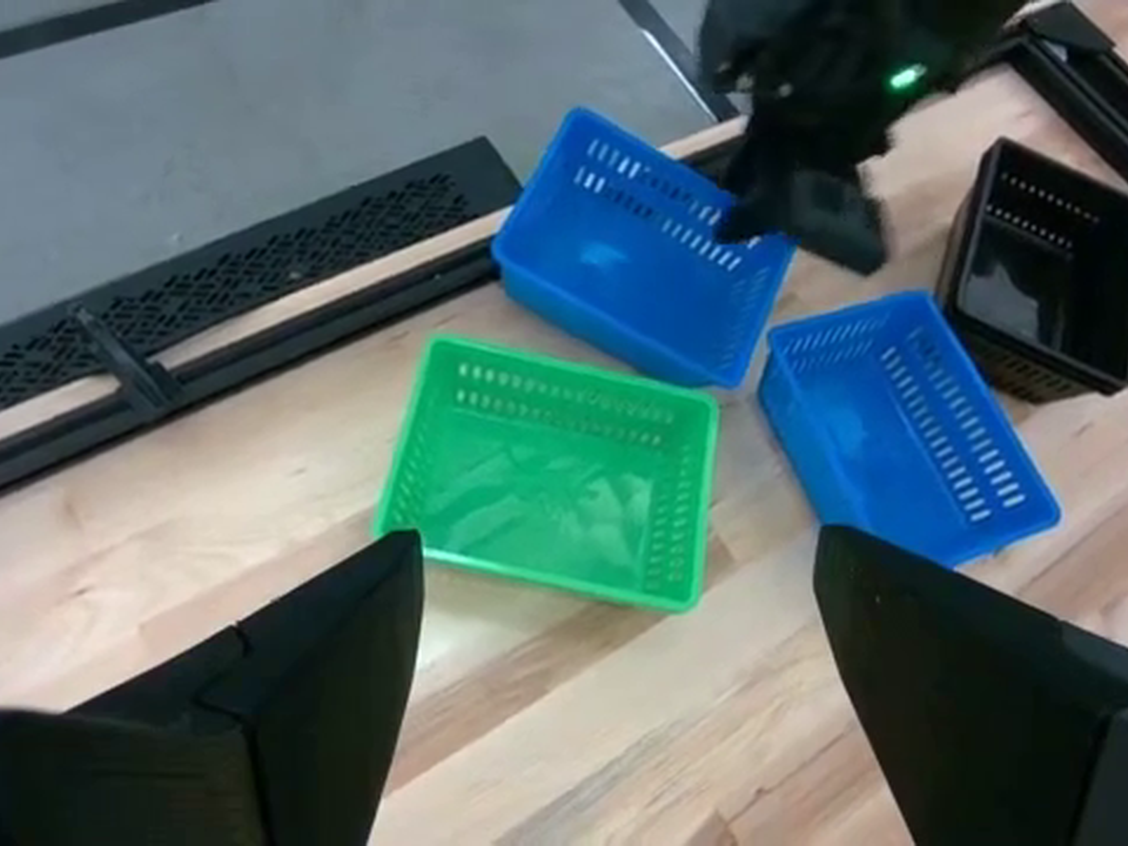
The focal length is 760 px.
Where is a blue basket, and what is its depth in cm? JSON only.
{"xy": [619, 269], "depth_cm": 48.9}
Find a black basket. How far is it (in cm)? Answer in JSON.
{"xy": [1046, 254], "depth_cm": 55.0}
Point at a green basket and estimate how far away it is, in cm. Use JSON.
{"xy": [555, 454], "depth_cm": 43.9}
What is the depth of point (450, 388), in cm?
42.6
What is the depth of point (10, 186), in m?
1.43
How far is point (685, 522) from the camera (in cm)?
39.6
